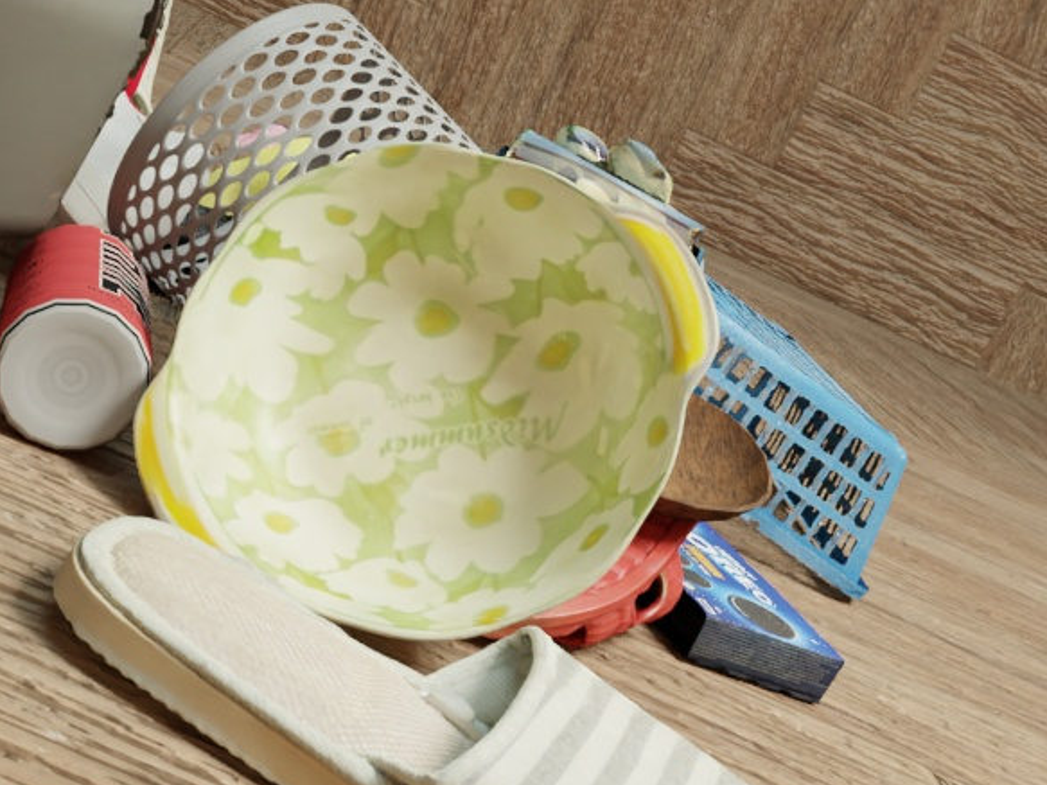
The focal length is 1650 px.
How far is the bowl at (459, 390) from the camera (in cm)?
62.7
